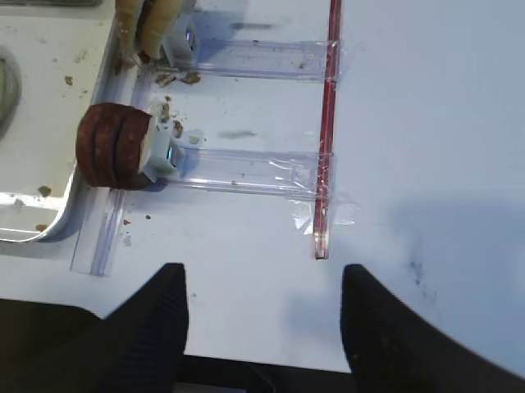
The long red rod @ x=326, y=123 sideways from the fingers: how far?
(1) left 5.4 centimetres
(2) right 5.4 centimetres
2
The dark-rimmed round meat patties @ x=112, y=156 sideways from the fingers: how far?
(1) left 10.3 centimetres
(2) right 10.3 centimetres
1
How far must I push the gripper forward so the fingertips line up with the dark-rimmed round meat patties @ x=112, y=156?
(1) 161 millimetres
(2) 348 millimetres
1
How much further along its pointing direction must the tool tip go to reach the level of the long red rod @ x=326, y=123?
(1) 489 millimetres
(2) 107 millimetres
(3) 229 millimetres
3
